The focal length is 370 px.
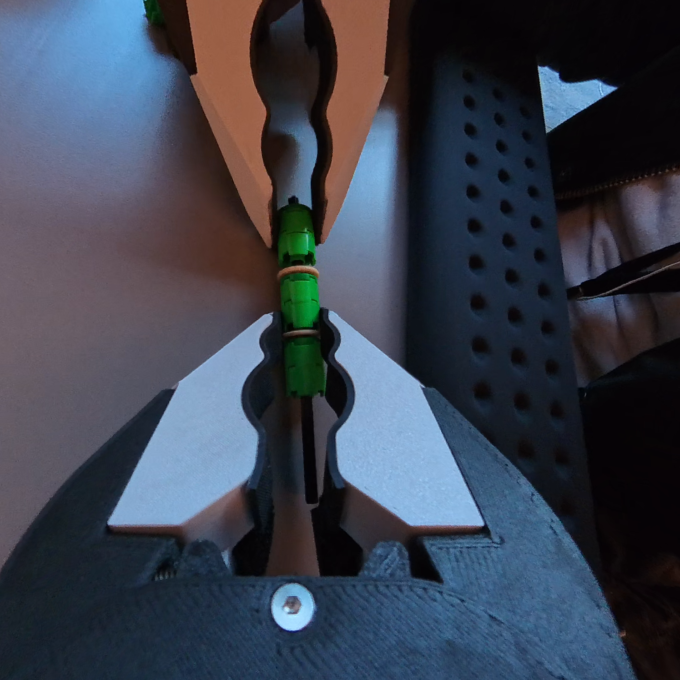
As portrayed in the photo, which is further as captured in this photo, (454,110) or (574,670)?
(454,110)

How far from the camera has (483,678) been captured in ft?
0.15

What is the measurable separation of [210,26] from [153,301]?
91 millimetres

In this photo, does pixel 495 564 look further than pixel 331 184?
No

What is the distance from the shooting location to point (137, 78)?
6.13 inches

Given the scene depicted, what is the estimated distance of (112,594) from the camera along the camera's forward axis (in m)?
0.05

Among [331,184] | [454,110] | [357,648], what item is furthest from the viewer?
[454,110]

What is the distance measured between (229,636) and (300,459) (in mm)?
97

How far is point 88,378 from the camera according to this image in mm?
116

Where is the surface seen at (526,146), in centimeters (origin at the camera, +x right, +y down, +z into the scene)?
(11.1, -11.8, 24.1)

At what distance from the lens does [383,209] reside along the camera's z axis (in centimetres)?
20.1

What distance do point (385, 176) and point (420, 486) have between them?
18.2 cm

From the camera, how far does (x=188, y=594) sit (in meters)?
0.05

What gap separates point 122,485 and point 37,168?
13.0cm

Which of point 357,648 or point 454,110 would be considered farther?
point 454,110

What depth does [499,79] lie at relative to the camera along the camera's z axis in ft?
0.82

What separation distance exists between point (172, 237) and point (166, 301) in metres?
0.03

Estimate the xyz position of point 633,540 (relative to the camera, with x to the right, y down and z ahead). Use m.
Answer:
(0.205, 0.142, 0.279)

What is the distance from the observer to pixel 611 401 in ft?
0.79

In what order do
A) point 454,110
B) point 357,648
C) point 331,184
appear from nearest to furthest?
point 357,648 → point 331,184 → point 454,110

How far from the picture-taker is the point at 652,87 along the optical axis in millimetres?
262

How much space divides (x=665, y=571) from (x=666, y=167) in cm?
30.4

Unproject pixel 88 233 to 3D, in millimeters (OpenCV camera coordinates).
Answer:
(-94, -40, 128)
